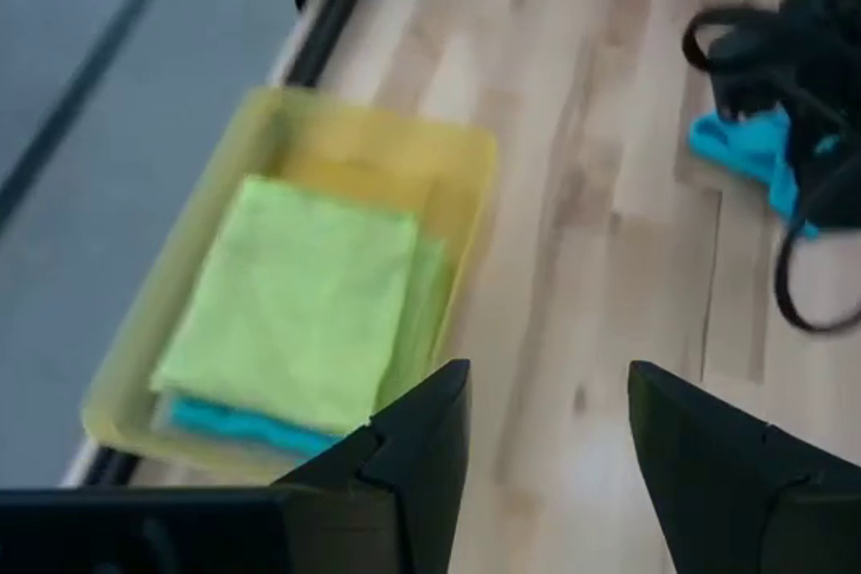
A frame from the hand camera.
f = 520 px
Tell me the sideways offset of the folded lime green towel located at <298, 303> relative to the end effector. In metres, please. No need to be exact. left by 0.14
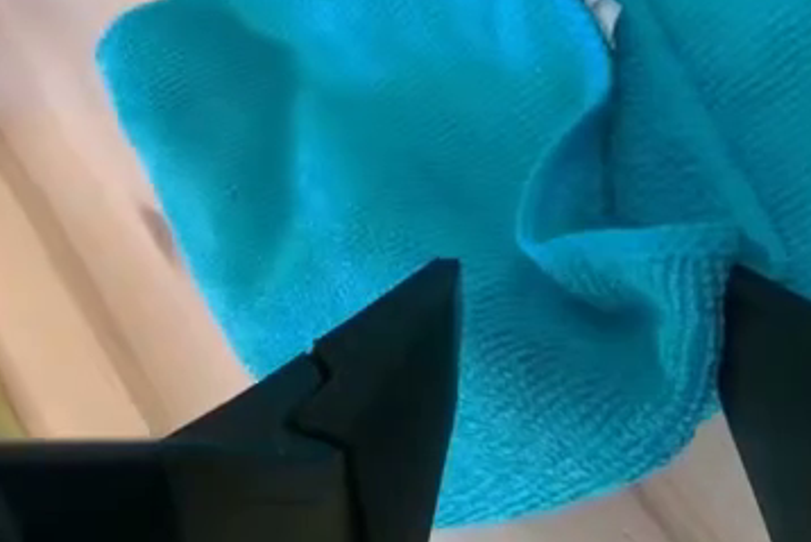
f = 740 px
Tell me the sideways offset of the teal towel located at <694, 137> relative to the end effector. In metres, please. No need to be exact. right by 0.02
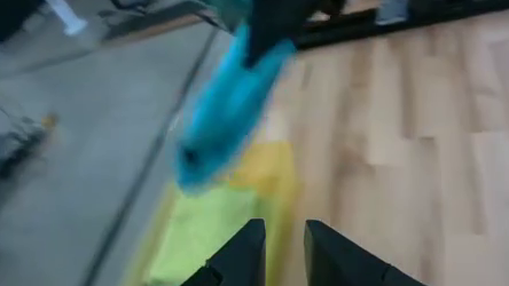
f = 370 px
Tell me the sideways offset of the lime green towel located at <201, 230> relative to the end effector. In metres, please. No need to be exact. left by 0.08
